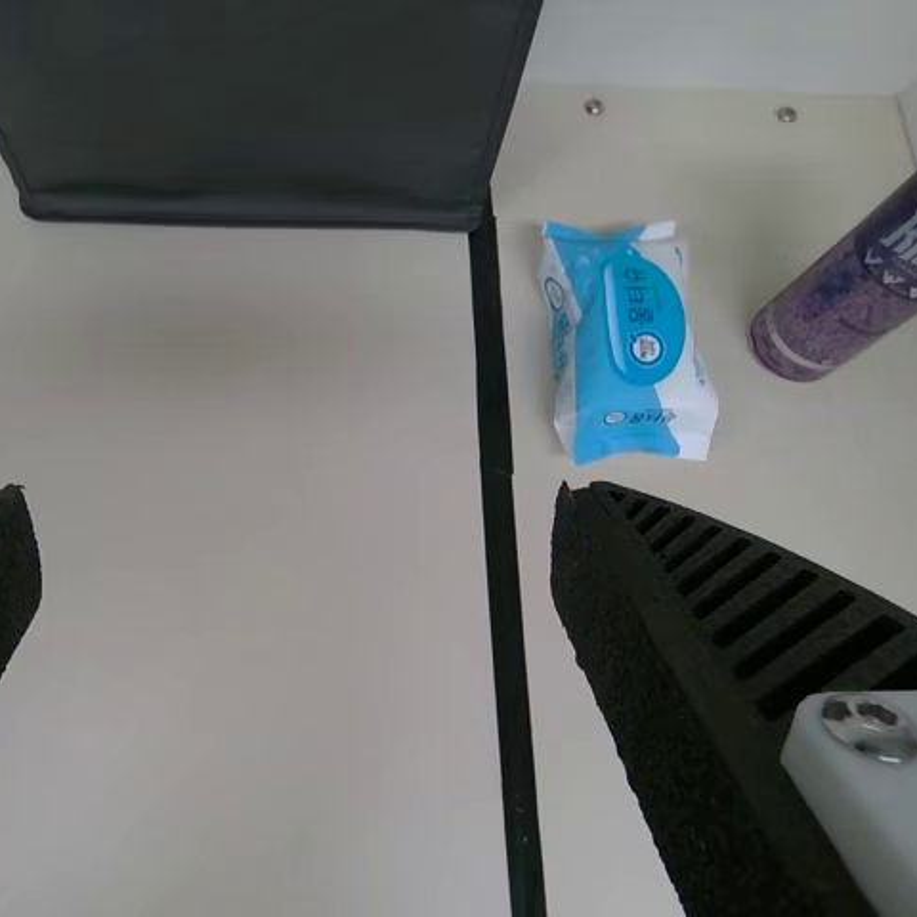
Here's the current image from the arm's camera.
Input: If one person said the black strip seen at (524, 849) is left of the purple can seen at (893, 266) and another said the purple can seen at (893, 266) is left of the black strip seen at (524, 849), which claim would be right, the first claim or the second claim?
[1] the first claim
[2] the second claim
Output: 1
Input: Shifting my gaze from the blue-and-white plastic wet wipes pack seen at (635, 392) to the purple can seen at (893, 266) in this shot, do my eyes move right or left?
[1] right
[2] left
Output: 1
